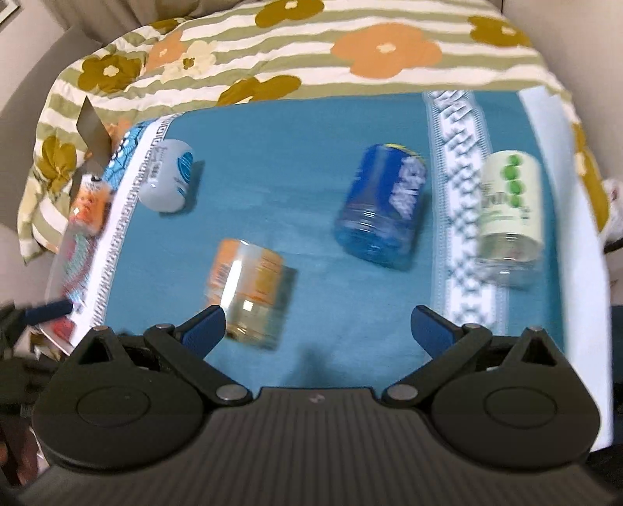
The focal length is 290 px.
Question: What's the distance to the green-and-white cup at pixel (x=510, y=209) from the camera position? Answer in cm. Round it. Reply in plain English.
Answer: Close to 19 centimeters.

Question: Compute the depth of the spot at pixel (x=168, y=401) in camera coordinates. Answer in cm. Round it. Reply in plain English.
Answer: It's about 5 centimeters away.

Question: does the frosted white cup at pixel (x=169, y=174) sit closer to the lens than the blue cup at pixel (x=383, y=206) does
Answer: No

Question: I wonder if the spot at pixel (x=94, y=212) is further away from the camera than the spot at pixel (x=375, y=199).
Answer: Yes

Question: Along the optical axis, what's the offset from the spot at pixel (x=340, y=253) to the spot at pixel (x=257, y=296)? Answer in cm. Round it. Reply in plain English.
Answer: -5 centimeters.

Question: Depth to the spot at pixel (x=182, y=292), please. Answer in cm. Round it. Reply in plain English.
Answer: Roughly 29 centimeters.

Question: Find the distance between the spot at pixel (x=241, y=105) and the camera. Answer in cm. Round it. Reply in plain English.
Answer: 39 centimeters from the camera.

